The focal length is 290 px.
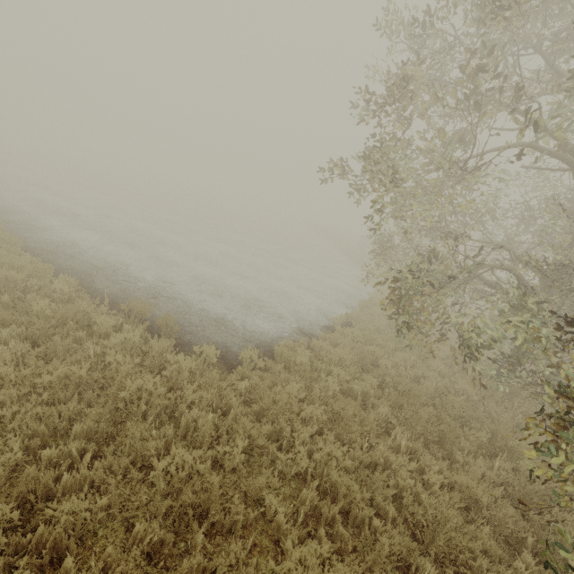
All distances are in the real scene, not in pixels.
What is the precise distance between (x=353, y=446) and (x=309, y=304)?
7966 millimetres

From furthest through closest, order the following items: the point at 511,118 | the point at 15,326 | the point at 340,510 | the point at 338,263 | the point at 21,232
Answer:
the point at 338,263 > the point at 21,232 > the point at 511,118 > the point at 15,326 > the point at 340,510

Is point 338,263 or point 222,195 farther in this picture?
point 222,195

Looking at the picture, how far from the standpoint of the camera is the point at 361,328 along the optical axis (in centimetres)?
969

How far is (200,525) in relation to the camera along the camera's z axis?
3.48m

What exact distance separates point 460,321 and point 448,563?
404 cm

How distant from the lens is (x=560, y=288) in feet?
21.8

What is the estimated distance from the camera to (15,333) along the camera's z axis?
5.04m

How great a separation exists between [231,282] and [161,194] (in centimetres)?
2963

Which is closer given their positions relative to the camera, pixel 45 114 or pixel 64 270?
pixel 64 270

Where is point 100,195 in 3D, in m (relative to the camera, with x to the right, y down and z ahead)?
(-14.64, -7.16, 22.58)

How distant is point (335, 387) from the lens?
238 inches

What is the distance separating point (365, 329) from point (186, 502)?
335 inches

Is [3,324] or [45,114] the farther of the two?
[45,114]

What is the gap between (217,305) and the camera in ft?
31.9

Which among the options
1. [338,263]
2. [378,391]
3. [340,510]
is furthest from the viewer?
[338,263]

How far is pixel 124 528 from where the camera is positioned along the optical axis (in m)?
3.23

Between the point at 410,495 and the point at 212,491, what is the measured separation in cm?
289

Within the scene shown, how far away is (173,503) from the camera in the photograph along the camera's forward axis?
3195 millimetres

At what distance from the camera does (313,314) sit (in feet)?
38.0

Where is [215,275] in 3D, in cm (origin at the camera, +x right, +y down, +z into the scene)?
(-317, -50, 1277)

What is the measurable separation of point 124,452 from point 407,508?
4155 millimetres
